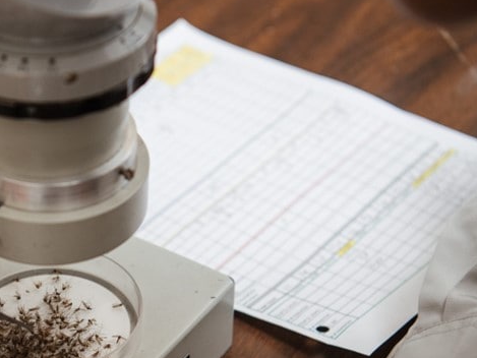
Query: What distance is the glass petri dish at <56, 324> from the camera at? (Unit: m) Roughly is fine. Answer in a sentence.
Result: The depth of the glass petri dish at <56, 324> is 0.83 metres.
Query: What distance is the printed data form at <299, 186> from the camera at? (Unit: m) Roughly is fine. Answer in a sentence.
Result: The depth of the printed data form at <299, 186> is 1.01 metres.
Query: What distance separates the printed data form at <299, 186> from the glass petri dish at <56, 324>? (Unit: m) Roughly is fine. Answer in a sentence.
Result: Taking depth into account, the printed data form at <299, 186> and the glass petri dish at <56, 324> are 0.25 metres apart.
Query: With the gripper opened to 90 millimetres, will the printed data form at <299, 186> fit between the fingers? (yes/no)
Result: No
